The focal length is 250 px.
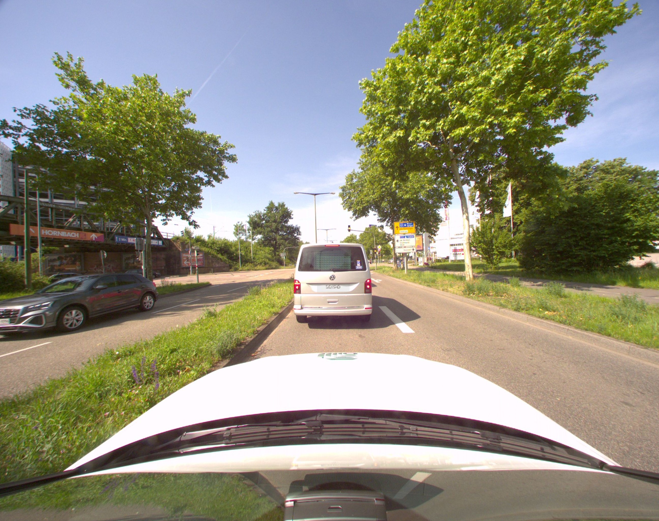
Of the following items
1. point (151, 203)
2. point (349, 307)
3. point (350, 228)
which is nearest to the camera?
point (349, 307)

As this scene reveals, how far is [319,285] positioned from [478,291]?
672cm

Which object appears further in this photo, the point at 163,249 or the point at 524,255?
the point at 163,249

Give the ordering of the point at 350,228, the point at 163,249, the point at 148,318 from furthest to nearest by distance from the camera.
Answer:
1. the point at 163,249
2. the point at 350,228
3. the point at 148,318

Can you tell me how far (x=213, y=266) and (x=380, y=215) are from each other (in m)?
37.0

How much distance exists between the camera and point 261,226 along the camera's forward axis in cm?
7929

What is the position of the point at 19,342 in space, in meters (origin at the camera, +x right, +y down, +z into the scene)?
(-7.36, 1.92, 5.77)

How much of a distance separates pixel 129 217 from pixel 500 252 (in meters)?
30.0

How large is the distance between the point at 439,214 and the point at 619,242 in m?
12.1

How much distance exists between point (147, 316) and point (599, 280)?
19265 millimetres

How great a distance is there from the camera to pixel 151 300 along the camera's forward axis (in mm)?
9203

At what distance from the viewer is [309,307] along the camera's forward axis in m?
5.52

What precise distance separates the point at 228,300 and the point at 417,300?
25.4 feet

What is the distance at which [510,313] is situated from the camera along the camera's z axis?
254 inches

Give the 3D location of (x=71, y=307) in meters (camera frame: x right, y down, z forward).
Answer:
(-7.15, 1.30, 6.70)

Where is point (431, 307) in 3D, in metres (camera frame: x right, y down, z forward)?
(3.09, 1.51, 7.85)

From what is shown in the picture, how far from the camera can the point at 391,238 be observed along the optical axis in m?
27.2

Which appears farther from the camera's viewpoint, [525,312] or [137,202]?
[137,202]

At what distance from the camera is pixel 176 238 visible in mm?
45496

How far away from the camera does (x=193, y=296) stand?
42.9 ft

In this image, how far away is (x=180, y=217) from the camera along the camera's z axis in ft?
66.6

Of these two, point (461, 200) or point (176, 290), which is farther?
point (176, 290)

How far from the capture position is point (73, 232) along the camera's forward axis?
2852cm
